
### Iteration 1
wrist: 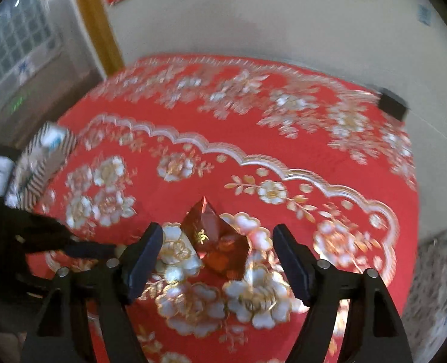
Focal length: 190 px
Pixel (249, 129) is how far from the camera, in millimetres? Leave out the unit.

244

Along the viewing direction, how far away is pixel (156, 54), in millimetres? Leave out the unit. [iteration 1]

529

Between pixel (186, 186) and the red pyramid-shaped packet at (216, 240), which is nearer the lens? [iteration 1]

red pyramid-shaped packet at (216, 240)


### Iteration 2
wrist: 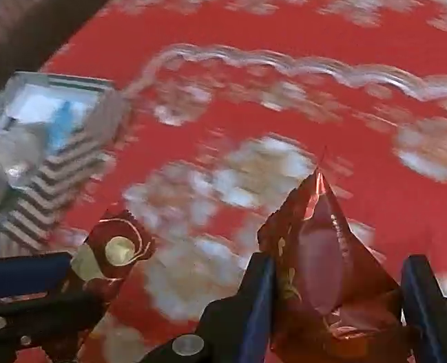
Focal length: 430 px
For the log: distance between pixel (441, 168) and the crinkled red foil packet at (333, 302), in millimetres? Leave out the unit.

141

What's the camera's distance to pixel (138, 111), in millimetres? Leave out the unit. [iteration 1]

309

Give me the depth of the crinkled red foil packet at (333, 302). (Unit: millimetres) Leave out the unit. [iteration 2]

105

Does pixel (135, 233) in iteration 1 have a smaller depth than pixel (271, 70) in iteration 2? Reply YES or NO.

YES

